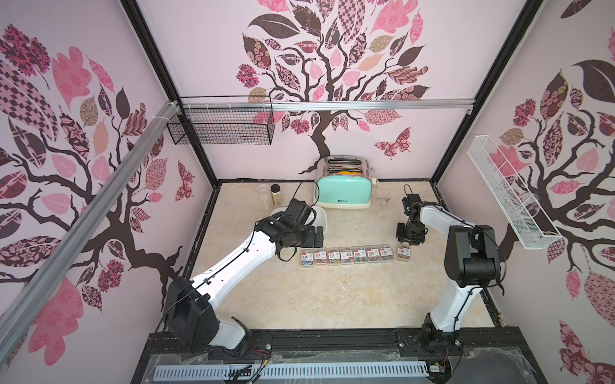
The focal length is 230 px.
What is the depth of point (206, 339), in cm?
44.8
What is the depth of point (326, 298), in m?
0.86
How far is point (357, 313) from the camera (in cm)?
82.1
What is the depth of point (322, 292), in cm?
86.8
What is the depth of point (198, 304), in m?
0.40
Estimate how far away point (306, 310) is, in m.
0.83
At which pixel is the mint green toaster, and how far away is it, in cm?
(345, 181), 99.3 cm
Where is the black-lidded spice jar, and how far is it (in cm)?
(275, 190), 107.0 cm
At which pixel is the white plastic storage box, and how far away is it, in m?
(320, 219), 1.064 m
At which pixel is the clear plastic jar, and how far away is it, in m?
(265, 197), 1.049 m
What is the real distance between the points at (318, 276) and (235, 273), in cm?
50.1
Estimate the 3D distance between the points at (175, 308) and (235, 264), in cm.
12.4
